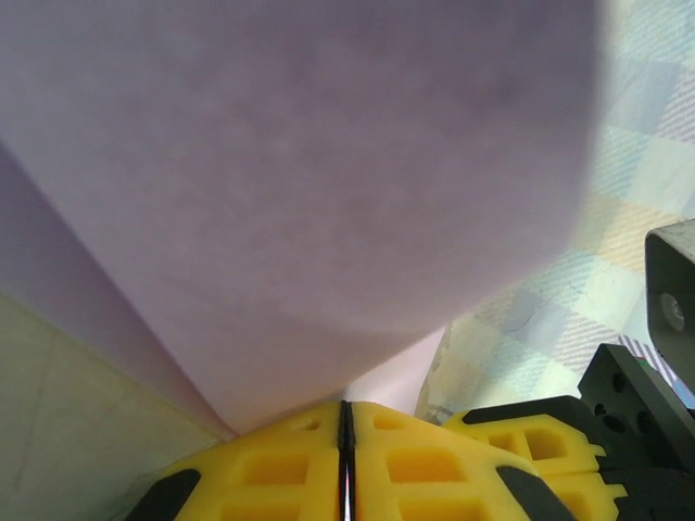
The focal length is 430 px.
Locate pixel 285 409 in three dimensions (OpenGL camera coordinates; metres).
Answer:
(-0.010, -0.027, -0.079)

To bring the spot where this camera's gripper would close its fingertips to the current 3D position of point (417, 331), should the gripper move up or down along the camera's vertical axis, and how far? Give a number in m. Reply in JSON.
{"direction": "up", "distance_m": 0.018}

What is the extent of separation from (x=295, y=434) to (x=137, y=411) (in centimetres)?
2.8

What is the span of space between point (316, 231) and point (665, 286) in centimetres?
9.9

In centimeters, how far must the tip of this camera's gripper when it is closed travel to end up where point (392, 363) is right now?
1.9

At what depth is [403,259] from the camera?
8.6cm

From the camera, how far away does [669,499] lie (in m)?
0.10

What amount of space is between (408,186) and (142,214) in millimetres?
47

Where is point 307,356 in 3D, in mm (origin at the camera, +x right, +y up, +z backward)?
(-6, -17, -76)

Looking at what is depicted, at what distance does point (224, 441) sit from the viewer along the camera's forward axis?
7.2 centimetres

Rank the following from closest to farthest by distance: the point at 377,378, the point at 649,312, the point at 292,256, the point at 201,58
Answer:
the point at 201,58, the point at 292,256, the point at 377,378, the point at 649,312

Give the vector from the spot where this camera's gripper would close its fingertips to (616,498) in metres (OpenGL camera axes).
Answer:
(0.069, -0.025, -0.014)

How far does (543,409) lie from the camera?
0.445ft

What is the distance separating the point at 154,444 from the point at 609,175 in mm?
200

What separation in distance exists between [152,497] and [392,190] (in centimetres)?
5.9

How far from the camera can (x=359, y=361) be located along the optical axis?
9.0 cm

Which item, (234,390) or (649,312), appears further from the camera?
(649,312)

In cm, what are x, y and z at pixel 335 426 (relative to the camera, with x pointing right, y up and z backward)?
(-0.1, -2.9, -7.6)

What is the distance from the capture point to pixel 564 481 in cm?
11.4

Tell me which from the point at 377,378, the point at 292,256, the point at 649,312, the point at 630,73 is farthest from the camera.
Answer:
the point at 630,73

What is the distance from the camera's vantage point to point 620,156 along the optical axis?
0.608 feet

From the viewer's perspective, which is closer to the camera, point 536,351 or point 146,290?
point 146,290

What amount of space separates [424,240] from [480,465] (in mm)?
44

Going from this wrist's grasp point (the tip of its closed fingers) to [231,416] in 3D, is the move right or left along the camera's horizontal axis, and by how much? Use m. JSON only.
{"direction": "left", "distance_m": 0.019}

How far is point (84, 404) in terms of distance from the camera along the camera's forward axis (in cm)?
5.1

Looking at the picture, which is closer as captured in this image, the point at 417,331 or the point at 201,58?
the point at 201,58

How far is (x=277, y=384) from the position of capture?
74 millimetres
